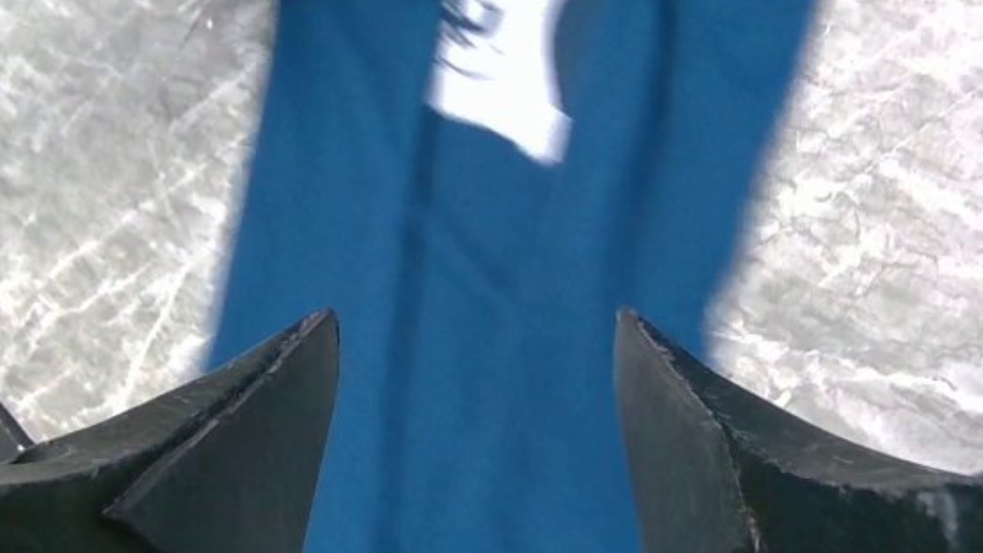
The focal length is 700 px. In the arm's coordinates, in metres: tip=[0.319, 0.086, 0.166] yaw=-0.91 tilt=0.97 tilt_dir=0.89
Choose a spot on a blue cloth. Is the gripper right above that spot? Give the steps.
Blue cloth: pixel (521, 116)
Going straight down, the gripper lands at: (603, 305)
Error right in the image: about -0.035 m
Error up in the image: about 0.083 m
Image right, in the arm's axes = (cos(yaw), sin(yaw)) = (cos(-0.91), sin(-0.91)) = (0.614, -0.790)
Image up, in the arm's axes = (-sin(yaw), cos(yaw)) = (0.790, 0.614)
Move = error right * image right + error up * image up = -0.035 * (0.614, -0.790) + 0.083 * (0.790, 0.614) = (0.044, 0.079) m
New position = tip + move = (0.319, 0.086) + (0.044, 0.079) = (0.363, 0.165) m
Distance to move = sqrt(0.044^2 + 0.079^2) = 0.090 m
Lined up (within 0.02 m)? 0.090 >= 0.02, so no
